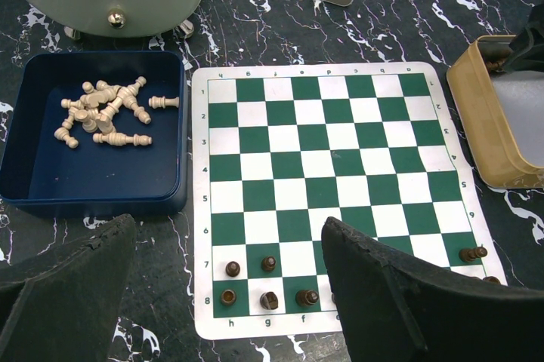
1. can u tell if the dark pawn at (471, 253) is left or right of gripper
I'd say right.
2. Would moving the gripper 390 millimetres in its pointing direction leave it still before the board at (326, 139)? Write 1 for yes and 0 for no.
0
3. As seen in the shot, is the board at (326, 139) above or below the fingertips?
In the shot, the board at (326, 139) is above the fingertips.
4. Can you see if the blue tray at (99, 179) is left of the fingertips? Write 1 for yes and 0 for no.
1
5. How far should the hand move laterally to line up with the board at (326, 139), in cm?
Close to 11.8 centimetres to the right.
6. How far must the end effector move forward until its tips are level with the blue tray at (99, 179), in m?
Around 0.167 metres to go.
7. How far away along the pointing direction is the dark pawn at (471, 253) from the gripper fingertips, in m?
Approximately 0.083 metres.
